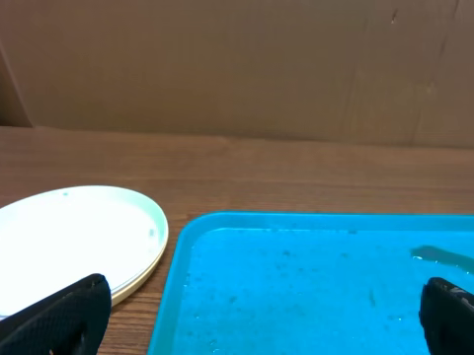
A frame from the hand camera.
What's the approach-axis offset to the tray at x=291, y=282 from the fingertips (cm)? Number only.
16.3

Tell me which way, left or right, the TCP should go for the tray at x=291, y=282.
right

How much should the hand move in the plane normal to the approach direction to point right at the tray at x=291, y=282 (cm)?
2.5 right; 15.4 down

